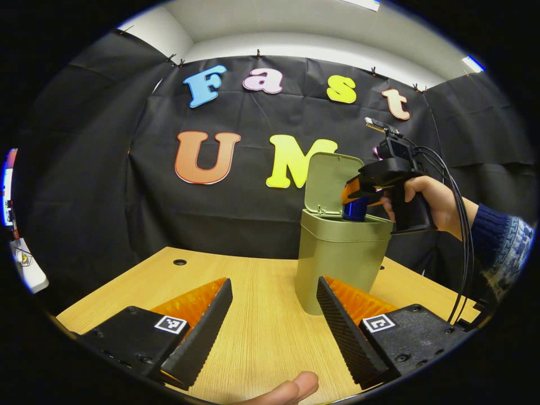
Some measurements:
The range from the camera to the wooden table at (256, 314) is 35.4 centimetres.
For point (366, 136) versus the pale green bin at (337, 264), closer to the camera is the pale green bin at (337, 264).
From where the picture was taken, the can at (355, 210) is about 36.2 centimetres away.
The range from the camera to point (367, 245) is 32.4 centimetres.
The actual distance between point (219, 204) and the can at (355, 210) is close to 58.0 centimetres.
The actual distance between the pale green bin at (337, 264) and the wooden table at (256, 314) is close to 23.8 centimetres.
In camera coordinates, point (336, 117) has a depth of 85.8 centimetres.
